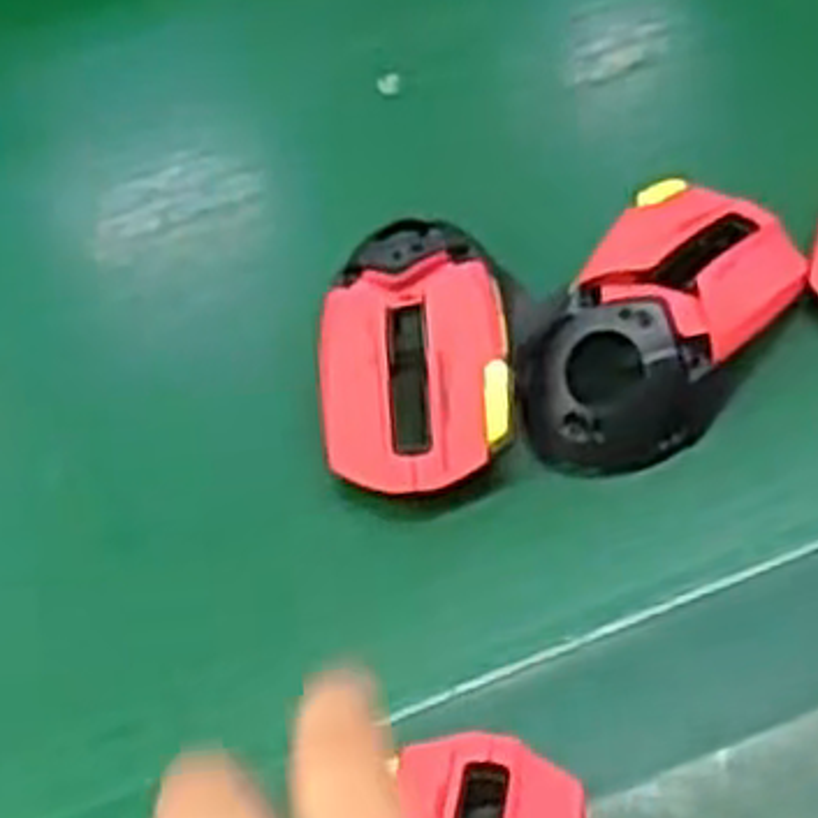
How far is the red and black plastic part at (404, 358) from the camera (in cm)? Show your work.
Edge pixels: (415, 218), (415, 497)
True size ≈ 9.5 cm
Size in the image = 497 − 218 = 279 px
Focal length ≈ 1630 px
Distance from the camera = focal length × true size ÷ size in the image = 1630 × 9.5 ÷ 279 = 55.5 cm
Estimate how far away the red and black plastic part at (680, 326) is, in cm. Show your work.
Edge pixels: (751, 200), (555, 469)
True size ≈ 11.4 cm
Size in the image = √((751 − 555)² + (469 − 200)²) = 333 px
Distance from the camera = focal length × true size ÷ size in the image = 1630 × 11.4 ÷ 333 = 55.8 cm
